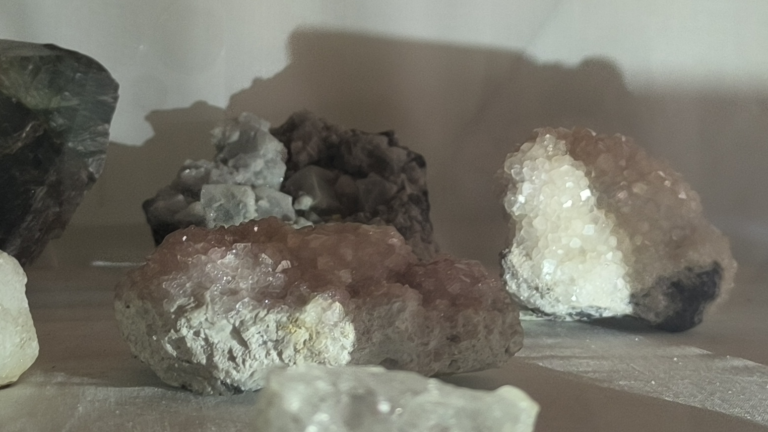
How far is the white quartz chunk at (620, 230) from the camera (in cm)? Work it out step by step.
Opposite edges: (501, 258), (735, 260)
Physical size ≈ 7.5 cm
Size in pixels = sqrt((735 - 501)^2 + (260 - 258)^2) = 234 px
Focal length ≈ 1350 px
Distance from the camera = focal length * physical size / size in pixels = 1350 * 7.5 / 234 = 43.3 cm
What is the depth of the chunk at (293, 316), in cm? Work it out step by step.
Opposite edges: (116, 318), (503, 282)
Physical size ≈ 10.4 cm
Size in pixels = sqrt((503 - 116)^2 + (318 - 282)^2) = 389 px
Distance from the camera = focal length * physical size / size in pixels = 1350 * 10.4 / 389 = 36.1 cm
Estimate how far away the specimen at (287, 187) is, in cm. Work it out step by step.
Opposite edges: (145, 200), (430, 211)
Physical size ≈ 10.8 cm
Size in pixels = sqrt((430 - 145)^2 + (211 - 200)^2) = 285 px
Distance from the camera = focal length * physical size / size in pixels = 1350 * 10.8 / 285 = 51.2 cm
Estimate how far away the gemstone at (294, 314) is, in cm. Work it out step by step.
Opposite edges: (115, 317), (504, 284)
Physical size ≈ 10.5 cm
Size in pixels = sqrt((504 - 115)^2 + (317 - 284)^2) = 390 px
Distance from the camera = focal length * physical size / size in pixels = 1350 * 10.5 / 390 = 36.3 cm
